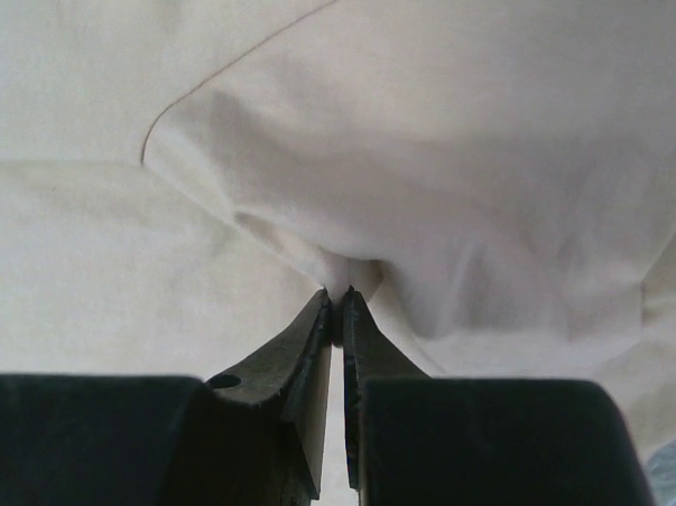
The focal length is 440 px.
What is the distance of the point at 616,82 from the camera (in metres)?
0.131

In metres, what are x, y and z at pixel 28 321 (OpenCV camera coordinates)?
(-0.149, 0.033, 0.217)

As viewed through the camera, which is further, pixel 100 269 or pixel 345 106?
pixel 100 269

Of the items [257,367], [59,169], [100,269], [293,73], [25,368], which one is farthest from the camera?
[25,368]

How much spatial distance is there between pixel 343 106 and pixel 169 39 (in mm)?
60

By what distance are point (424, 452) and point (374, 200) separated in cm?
12.4

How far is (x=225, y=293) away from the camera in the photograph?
191 mm

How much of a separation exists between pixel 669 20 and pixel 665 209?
6.0 centimetres

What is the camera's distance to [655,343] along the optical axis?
171mm

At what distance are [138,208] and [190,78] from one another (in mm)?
57

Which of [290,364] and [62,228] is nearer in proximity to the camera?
[290,364]

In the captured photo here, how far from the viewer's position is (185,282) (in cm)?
19.0

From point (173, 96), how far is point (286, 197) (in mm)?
52

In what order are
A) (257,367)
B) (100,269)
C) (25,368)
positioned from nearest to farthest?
1. (257,367)
2. (100,269)
3. (25,368)

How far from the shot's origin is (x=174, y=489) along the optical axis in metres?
0.038

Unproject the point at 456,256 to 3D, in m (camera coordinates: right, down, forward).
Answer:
(0.042, 0.001, 0.153)

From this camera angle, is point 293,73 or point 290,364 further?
point 293,73

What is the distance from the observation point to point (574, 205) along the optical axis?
0.149 meters

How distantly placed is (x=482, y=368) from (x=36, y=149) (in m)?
0.194

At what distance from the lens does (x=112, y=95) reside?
15.3 centimetres

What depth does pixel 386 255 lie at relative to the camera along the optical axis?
152mm

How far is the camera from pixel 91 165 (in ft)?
0.554

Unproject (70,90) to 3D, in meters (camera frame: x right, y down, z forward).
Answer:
(-0.093, -0.056, 0.153)
